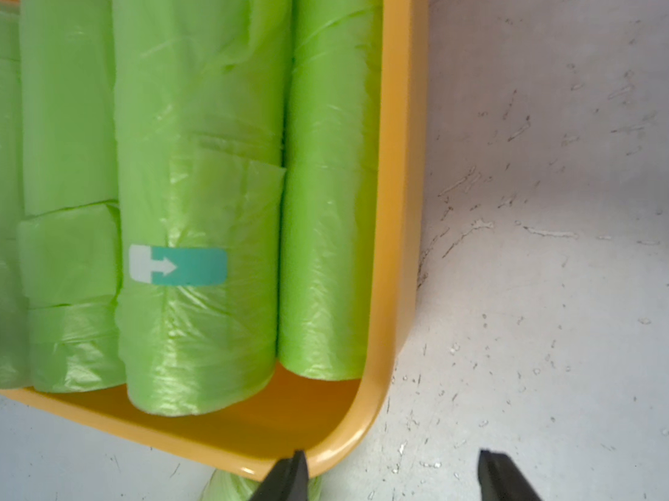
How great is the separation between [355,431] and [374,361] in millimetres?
22

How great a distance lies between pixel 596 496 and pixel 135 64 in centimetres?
21.5

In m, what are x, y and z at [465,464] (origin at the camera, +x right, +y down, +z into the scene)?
(0.060, 0.090, 0.180)

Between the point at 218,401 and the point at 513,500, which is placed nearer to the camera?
the point at 513,500

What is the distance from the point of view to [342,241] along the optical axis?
132 mm

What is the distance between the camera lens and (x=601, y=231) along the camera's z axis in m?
0.147

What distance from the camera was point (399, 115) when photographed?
111 mm

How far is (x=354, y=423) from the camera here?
0.403 ft

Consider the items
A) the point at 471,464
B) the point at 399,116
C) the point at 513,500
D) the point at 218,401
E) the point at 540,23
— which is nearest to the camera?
the point at 513,500

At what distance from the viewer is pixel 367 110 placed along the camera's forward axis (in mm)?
127

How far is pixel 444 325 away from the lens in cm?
18.1

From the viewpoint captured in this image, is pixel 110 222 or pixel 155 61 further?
pixel 110 222

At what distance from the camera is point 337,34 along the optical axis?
0.125 metres

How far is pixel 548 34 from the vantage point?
0.501ft

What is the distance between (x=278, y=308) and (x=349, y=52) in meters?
0.082

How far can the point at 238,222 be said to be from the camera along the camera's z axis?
12.8cm

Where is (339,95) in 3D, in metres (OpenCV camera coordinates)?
(0.002, -0.045, 0.127)

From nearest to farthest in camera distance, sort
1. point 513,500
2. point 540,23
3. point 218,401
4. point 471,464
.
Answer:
point 513,500 < point 218,401 < point 540,23 < point 471,464

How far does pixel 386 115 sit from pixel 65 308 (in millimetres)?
121

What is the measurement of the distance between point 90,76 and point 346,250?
0.096 m

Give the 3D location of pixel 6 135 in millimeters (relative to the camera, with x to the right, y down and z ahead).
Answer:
(-117, -39, 166)

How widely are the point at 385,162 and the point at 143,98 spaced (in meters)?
0.069

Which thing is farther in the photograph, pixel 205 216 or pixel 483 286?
pixel 483 286
